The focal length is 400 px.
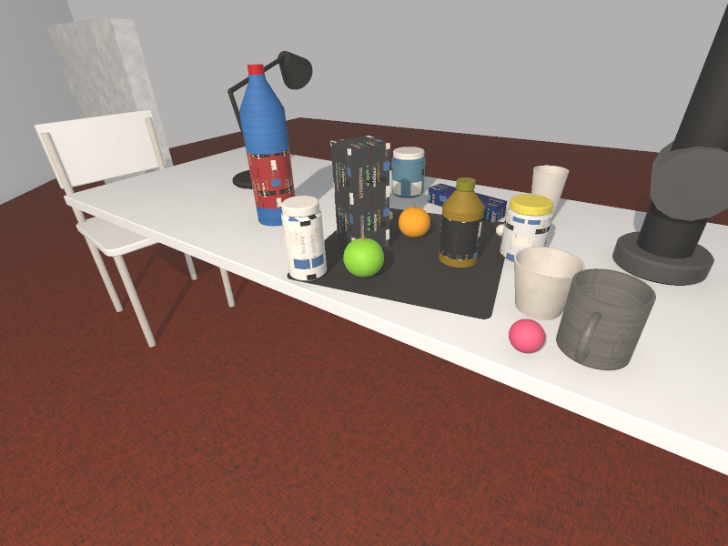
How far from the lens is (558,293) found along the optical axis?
523 mm

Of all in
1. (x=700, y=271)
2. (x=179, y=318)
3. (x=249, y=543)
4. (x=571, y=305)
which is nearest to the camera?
(x=571, y=305)

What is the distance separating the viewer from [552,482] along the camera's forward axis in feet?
3.660

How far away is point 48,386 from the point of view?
1.492 m

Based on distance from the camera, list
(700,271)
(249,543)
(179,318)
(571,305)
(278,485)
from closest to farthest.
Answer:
(571,305)
(700,271)
(249,543)
(278,485)
(179,318)

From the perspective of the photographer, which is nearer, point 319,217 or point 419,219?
point 319,217

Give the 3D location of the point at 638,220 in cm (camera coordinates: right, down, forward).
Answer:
(57.8, -11.0, 83.6)

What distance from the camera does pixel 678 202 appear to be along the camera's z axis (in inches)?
22.64

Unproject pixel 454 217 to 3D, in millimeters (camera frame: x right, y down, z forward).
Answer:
(147, -91, 644)

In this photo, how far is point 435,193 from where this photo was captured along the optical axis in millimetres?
930

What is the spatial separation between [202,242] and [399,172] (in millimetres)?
479

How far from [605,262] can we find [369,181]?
0.434 m

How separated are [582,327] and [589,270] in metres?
0.078

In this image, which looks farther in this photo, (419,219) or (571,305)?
(419,219)

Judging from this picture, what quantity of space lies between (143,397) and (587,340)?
1.492 metres

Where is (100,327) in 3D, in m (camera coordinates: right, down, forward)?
(-1.193, 0.245, 1.797)

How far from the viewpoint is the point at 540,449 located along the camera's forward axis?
1.207 metres

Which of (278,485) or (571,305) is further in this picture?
(278,485)

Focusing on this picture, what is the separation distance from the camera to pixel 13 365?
1.596m

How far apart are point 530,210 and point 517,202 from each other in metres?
0.028

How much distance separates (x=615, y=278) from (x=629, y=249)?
0.209m

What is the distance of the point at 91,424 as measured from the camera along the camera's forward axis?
133.5cm

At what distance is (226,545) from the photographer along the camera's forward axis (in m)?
1.002
